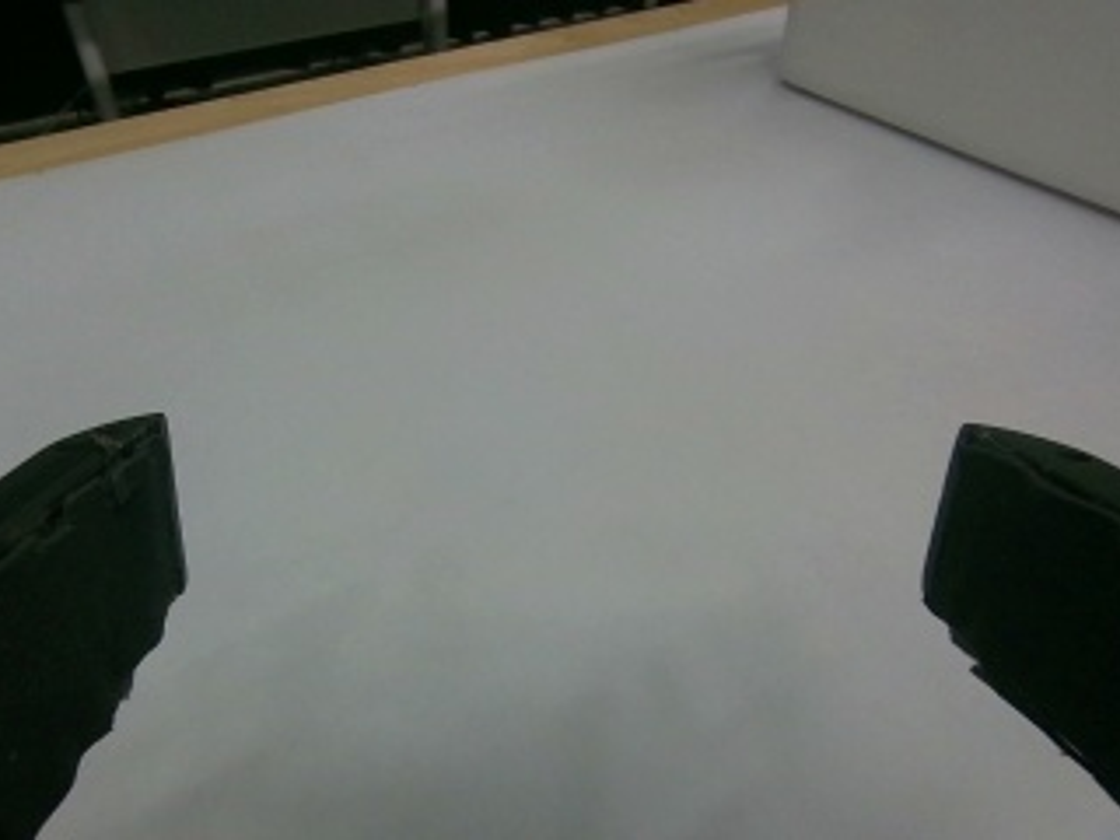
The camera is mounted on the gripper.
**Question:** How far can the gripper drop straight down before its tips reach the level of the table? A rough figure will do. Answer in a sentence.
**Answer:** To bring its tips level with the table, the hand must descend 8 centimetres.

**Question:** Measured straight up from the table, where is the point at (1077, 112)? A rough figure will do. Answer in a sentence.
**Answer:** The point at (1077, 112) is 4 centimetres above the table.

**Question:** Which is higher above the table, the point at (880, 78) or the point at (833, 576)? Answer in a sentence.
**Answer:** The one that's higher is the point at (880, 78).

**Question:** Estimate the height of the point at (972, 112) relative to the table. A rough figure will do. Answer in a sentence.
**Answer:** Relative to the table, the height of the point at (972, 112) is 2 centimetres.

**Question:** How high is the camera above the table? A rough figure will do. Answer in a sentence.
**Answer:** The camera is 16 centimetres above the table.

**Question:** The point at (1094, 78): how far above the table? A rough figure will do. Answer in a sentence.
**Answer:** Relative to the table, the height of the point at (1094, 78) is 5 centimetres.

